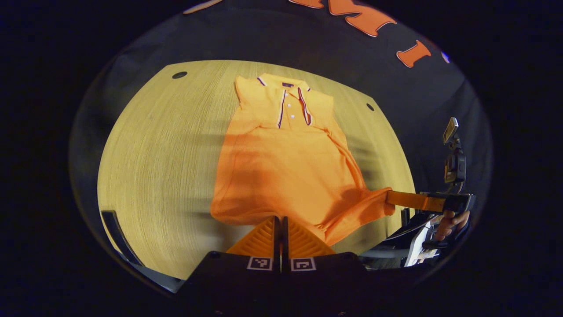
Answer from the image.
camera to the shirt near (x=286, y=171) distance pls
(Unit: millimeters) 287
how far the table near (x=167, y=158) from the shirt near (x=286, y=171)
(Unit: millimeters) 252
Could you check if the table near (x=167, y=158) is closer to the camera than 90mm? Return a boolean. false
What's the distance to the spot at pixel (x=245, y=239) from the camera position, in millimeters? 98
Is the spot at pixel (x=340, y=167) nearer to the camera than the spot at pixel (x=210, y=209), or the other way round? spot at pixel (x=210, y=209)
Quick one: depth of the spot at pixel (x=186, y=199), in millimeters? 203
What distance separates the spot at pixel (x=316, y=152) from the camera, in millimeters? 334
distance the spot at pixel (x=243, y=93) and the spot at pixel (x=245, y=239)
(Unit: millimeters) 397
